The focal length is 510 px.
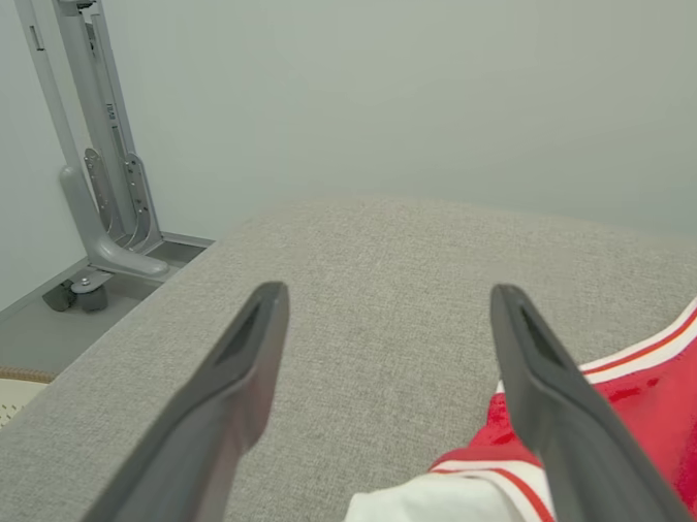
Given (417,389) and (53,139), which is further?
(53,139)

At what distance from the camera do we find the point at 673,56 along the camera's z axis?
1.936 ft

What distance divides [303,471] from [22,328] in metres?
0.837

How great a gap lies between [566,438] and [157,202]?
101.7 centimetres

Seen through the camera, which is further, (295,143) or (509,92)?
(295,143)

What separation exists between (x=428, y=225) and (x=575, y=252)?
0.390 ft

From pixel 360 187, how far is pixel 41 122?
0.509 m

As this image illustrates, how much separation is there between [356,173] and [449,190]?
0.503 ft

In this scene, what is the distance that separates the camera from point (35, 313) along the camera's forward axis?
914mm

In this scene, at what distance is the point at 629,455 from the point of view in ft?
0.211

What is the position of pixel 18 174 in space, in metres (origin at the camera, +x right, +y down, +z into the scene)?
(-0.500, -0.131, 0.777)

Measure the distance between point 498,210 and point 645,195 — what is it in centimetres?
36.1

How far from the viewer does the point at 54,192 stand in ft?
2.759

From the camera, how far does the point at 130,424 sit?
0.851 ft

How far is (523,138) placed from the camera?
70.3cm

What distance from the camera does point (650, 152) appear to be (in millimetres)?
653

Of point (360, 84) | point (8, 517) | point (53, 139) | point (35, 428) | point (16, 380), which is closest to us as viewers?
point (8, 517)

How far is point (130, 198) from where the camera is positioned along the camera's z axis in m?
0.977

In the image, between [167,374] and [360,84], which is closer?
[167,374]

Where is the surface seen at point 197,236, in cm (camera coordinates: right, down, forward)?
(-29.5, -4.8, 100.5)

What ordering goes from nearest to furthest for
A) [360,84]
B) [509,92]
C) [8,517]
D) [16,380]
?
[8,517] < [16,380] < [509,92] < [360,84]

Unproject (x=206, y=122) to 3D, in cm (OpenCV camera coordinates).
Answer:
(-24.0, -23.5, 86.6)

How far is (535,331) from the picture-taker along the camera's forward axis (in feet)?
0.290
